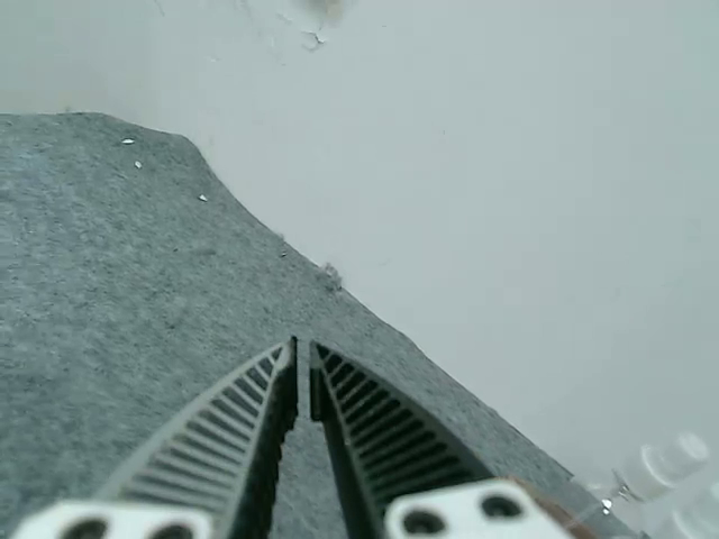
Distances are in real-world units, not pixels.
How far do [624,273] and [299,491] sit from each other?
1.232 feet

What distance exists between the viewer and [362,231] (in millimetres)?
578

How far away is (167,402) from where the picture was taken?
0.266 meters

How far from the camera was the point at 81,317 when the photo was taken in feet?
0.910

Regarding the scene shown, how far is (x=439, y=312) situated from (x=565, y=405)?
160 millimetres

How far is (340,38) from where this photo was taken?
547 millimetres

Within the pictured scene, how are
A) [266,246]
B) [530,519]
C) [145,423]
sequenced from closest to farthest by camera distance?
[530,519] → [145,423] → [266,246]

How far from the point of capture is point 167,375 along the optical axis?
278 mm

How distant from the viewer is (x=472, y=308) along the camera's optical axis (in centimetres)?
54.5

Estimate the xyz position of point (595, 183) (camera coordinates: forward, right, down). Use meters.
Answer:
(0.476, 0.224, -0.084)

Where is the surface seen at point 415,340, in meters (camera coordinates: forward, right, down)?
(0.576, 0.067, 0.077)

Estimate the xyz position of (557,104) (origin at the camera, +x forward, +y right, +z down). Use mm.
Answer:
(475, 188, -157)

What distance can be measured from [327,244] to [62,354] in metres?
0.368

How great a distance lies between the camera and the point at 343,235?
587 millimetres

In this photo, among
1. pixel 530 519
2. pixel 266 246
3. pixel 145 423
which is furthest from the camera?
pixel 266 246

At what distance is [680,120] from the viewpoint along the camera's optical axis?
0.440 meters

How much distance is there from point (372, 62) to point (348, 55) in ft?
0.093

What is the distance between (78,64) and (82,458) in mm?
635

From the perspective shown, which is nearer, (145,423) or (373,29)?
(145,423)

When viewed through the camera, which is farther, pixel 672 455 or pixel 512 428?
pixel 512 428

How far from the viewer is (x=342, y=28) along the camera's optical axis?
54.5 cm

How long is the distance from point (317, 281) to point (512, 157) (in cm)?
22.9
